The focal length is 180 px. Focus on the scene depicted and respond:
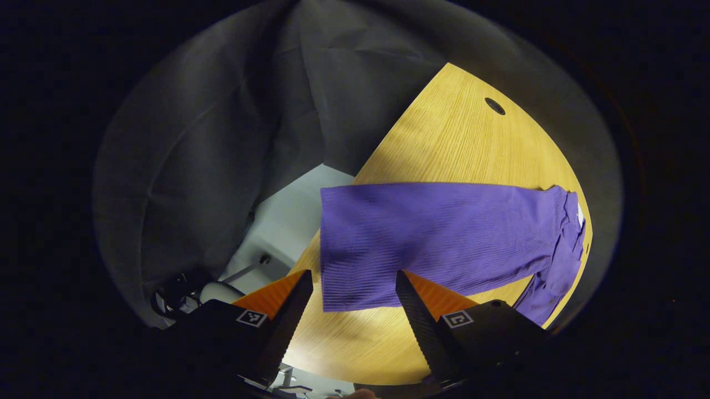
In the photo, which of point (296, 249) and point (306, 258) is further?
point (296, 249)

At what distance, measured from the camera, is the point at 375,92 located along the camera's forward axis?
0.459 metres

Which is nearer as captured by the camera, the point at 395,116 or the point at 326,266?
the point at 326,266

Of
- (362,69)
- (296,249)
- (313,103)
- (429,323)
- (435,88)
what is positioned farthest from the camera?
(296,249)

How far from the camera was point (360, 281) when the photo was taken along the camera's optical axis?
0.474 ft

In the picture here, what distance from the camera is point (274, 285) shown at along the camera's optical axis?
0.350 feet

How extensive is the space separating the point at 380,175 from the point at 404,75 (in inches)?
19.17

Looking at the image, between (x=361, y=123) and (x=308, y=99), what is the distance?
0.214m

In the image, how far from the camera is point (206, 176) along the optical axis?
0.295m

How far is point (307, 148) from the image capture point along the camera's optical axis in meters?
0.682

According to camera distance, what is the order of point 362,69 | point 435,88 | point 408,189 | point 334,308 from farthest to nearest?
point 362,69 > point 435,88 > point 408,189 > point 334,308

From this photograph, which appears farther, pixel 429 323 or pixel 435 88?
pixel 435 88

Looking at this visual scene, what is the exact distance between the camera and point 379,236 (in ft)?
0.523

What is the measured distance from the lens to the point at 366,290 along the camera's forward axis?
0.142 meters

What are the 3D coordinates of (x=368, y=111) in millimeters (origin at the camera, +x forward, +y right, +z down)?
(528, 48, -355)

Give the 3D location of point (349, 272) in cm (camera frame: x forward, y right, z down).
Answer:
(14.7, -0.4, 7.0)

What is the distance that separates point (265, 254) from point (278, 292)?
73.3 cm

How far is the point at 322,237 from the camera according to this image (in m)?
0.156

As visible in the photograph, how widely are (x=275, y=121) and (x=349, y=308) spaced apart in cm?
57.5

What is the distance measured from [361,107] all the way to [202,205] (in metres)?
0.585

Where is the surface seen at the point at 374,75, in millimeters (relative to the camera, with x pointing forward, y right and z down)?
(406, 62, -444)

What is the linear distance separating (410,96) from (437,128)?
40.1cm

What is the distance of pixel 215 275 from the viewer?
577 mm
